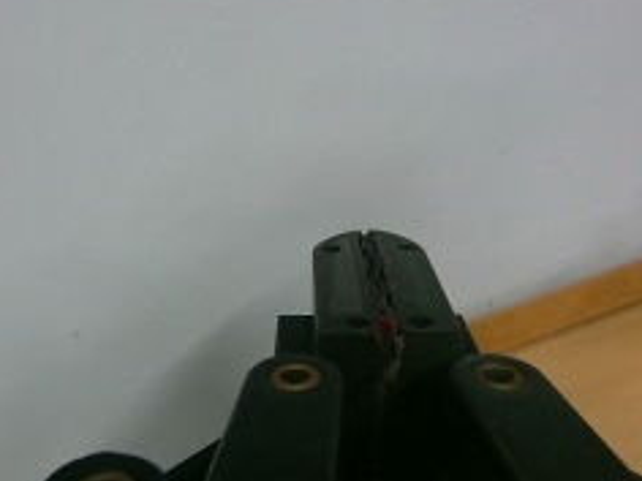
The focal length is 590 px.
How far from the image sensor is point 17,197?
16.4 cm

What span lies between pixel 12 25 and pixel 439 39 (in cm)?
14.5

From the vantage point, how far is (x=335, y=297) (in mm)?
89

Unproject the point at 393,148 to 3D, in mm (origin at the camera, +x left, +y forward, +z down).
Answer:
(-21, 176, -27)

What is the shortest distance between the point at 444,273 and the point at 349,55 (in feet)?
0.276

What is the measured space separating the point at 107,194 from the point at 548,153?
0.420 ft

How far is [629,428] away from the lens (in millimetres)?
120

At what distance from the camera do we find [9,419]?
13.2cm

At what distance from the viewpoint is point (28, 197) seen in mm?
164

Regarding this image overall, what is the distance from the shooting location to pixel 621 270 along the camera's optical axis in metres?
0.153

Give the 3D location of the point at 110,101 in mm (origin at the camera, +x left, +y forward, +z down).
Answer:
(66, 183, -43)

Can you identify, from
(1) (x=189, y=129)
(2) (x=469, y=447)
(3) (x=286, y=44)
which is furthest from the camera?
(3) (x=286, y=44)

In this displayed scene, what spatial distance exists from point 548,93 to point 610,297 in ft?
0.253

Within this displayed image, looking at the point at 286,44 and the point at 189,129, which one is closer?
the point at 189,129

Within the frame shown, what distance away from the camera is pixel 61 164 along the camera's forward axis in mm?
170

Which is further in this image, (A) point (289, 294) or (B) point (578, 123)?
(B) point (578, 123)

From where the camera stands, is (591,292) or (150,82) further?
(150,82)

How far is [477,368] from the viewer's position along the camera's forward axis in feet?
0.246

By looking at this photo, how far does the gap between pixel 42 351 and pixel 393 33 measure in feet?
0.482

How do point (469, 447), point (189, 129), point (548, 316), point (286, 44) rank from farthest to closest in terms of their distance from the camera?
point (286, 44)
point (189, 129)
point (548, 316)
point (469, 447)

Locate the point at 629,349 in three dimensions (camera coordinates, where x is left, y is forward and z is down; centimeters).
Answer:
(-7.2, 13.8, 2.5)

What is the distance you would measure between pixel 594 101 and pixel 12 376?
18.3 centimetres

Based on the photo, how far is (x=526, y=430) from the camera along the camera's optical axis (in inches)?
2.51
